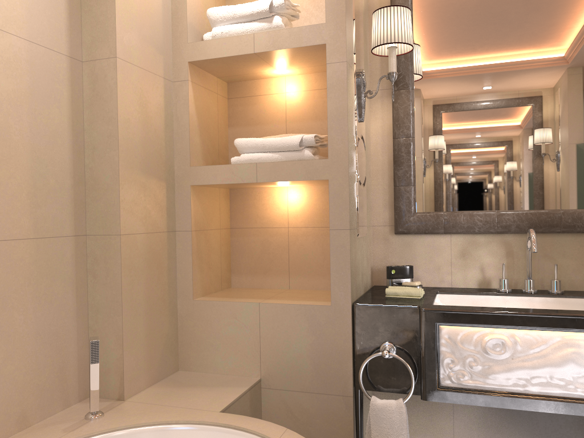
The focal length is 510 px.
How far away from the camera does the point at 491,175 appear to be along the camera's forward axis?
7.24 feet

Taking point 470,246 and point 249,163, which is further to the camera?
point 470,246

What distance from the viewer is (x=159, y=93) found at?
207 centimetres

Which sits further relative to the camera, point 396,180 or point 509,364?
point 396,180

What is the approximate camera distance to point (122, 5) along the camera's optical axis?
6.09ft

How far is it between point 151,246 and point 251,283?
2.05ft

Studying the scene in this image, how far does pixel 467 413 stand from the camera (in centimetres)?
220

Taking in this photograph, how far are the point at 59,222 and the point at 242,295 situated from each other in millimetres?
839

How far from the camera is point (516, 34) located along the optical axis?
85.3 inches

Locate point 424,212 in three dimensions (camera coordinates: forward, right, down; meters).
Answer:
(2.30, 0.60, -0.03)

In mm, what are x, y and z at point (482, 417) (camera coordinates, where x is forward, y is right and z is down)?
(2177, 819, 853)

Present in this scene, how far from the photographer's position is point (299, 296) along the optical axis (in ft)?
7.20

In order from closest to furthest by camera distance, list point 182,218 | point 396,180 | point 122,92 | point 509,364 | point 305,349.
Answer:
point 509,364 < point 122,92 < point 305,349 < point 182,218 < point 396,180

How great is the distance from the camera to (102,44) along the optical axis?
6.02 ft

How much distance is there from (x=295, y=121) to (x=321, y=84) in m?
0.21

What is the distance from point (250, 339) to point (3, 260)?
96cm

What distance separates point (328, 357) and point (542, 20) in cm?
166

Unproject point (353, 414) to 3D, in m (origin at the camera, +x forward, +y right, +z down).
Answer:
(1.94, 0.24, 0.75)

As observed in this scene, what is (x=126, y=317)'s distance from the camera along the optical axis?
185 cm

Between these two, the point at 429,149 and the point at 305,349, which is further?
the point at 429,149

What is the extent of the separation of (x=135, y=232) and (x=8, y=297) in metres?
0.49

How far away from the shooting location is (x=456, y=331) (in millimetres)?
1788

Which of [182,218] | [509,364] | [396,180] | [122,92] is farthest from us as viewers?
[396,180]
